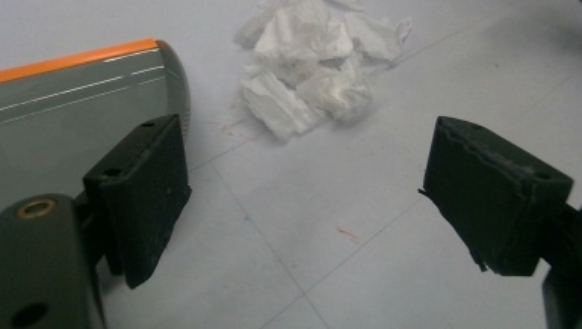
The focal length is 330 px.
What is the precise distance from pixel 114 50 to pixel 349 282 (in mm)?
212

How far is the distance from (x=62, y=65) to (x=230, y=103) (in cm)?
11.0

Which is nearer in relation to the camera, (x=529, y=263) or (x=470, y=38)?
(x=529, y=263)

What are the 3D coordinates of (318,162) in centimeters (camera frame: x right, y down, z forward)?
(1.7, -0.1, 20.5)

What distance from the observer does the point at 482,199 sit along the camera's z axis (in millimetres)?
82

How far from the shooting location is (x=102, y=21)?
23.5cm

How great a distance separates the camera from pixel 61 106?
194 mm

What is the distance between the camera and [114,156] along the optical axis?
0.08 m

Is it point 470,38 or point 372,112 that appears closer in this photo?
point 372,112

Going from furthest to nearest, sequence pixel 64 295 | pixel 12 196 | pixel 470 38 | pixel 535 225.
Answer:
pixel 470 38
pixel 12 196
pixel 535 225
pixel 64 295

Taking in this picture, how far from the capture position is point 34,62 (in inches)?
8.17

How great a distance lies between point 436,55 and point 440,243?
16.8cm

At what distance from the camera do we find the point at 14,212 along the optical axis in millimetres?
66

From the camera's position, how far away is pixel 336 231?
0.18 metres

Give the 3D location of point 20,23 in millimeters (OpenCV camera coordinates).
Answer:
(-186, -97, 222)

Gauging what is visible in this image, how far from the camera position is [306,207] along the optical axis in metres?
0.19

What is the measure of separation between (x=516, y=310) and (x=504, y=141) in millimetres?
139

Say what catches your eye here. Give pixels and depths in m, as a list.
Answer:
- scraps (315, 59): 0.218 m
- dustpan (58, 113): 0.192 m
